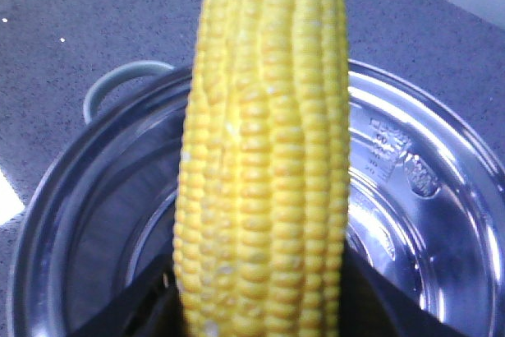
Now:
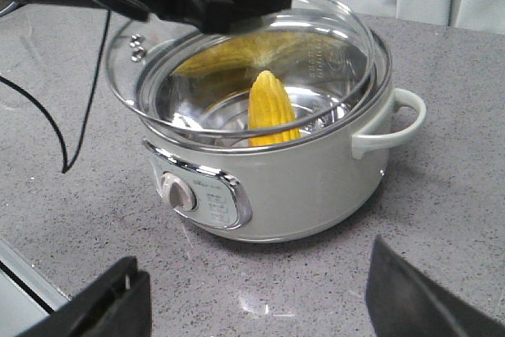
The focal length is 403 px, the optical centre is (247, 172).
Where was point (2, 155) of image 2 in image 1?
out of view
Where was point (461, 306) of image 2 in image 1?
on the gripper
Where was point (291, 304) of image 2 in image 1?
out of view
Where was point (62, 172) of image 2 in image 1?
out of view
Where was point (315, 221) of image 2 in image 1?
out of view
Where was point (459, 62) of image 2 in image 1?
out of view
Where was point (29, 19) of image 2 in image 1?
out of view
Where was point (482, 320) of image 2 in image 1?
on the gripper
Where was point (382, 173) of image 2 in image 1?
out of view
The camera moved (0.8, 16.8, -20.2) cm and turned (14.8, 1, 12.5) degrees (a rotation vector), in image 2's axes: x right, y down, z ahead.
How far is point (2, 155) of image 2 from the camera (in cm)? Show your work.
Match in image 1: out of view, so can't triangulate
Depth by eye ≈ 58.2 cm
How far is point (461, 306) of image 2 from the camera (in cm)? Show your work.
Match in image 1: it moves with the camera, so can't triangulate
Depth by eye ≈ 8.2 cm
